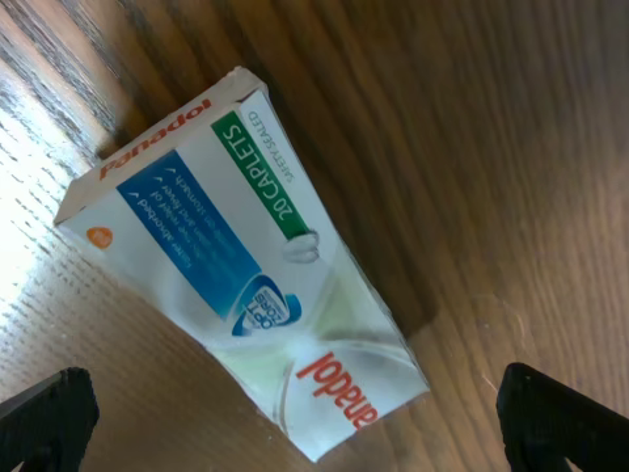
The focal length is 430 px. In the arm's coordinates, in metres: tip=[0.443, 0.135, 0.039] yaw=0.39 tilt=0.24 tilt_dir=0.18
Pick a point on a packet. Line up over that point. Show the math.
Packet: at (197, 214)
Spot straight below the gripper: (270, 348)
Gap right in the picture ≈ -0.014 m
Gap up in the picture ≈ 0.037 m
Picture right, in the arm's axes = (cos(yaw), sin(yaw)) = (cos(0.39), sin(0.39)) = (0.925, 0.380)
Picture up, in the arm's axes = (-sin(yaw), cos(yaw)) = (-0.380, 0.925)
Move = gap right × picture right + gap up × picture up = -0.014 × (0.925, 0.380) + 0.037 × (-0.380, 0.925) = (-0.027, 0.029) m
New position = tip + move = (0.443, 0.135) + (-0.027, 0.029) = (0.416, 0.164) m
Length of the move = √((-0.027)² + 0.029²) = 0.040 m
Lined up before the move (within 0.02 m)? 0.040 ≥ 0.02, so no
